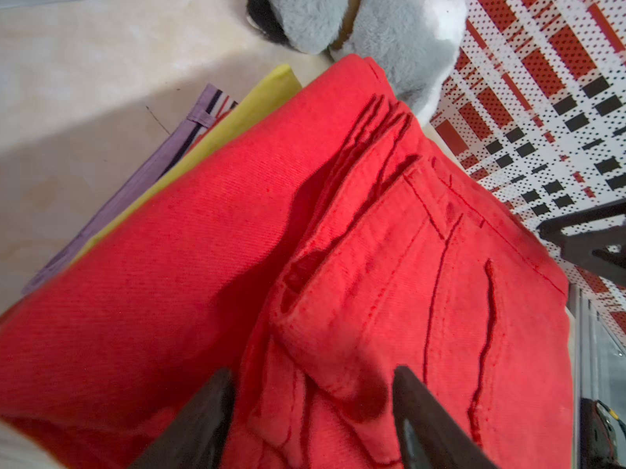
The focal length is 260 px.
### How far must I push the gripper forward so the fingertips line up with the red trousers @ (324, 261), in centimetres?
About 2.9 centimetres.

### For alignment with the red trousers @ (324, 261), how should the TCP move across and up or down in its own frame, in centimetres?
You'd move 0.6 centimetres right and 2.9 centimetres up.

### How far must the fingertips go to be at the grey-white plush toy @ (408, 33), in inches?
12.7 inches from the fingertips.

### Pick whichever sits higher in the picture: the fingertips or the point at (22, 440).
In the picture, the fingertips appear higher than the point at (22, 440).

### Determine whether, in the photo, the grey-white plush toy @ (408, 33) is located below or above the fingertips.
In the photo, the grey-white plush toy @ (408, 33) is above the fingertips.

